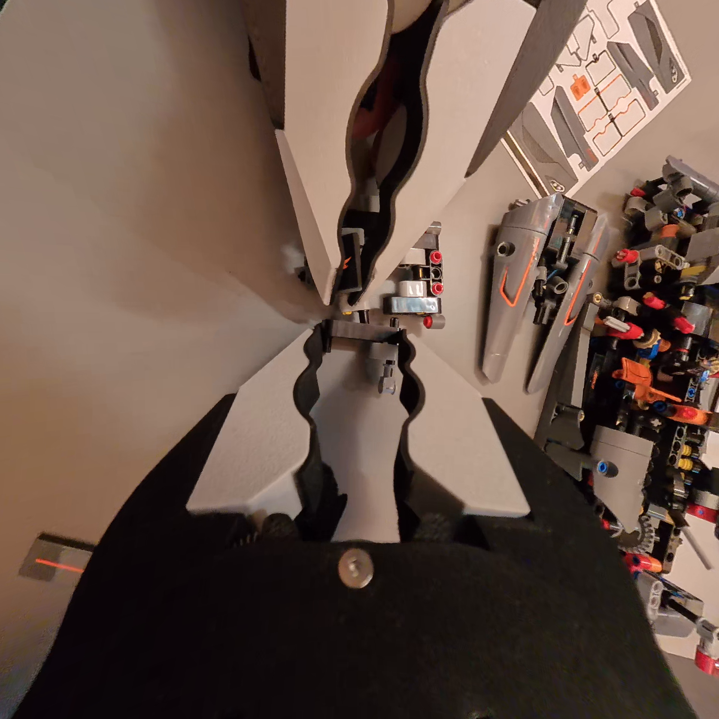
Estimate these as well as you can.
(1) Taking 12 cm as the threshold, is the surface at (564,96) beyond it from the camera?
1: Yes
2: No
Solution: 1
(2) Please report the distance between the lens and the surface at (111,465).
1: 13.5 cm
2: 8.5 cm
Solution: 1
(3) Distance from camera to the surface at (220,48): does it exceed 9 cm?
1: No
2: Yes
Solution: 2
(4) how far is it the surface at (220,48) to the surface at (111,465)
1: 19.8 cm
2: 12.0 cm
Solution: 1
